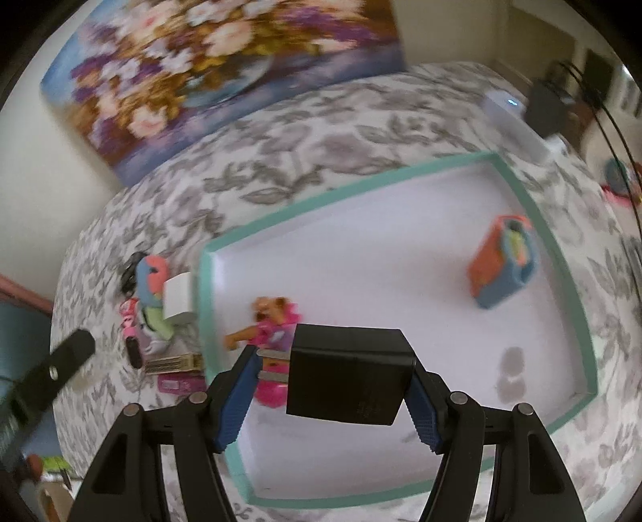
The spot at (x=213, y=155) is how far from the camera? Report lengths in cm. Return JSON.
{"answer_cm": 30.8}
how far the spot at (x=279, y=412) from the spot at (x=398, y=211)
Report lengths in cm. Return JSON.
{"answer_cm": 19.3}
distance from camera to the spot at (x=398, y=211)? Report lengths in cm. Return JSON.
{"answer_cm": 19.9}
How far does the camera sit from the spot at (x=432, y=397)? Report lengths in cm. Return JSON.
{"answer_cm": 7.5}
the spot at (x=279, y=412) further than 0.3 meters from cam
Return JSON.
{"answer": false}
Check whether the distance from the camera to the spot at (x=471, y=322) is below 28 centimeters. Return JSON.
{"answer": true}
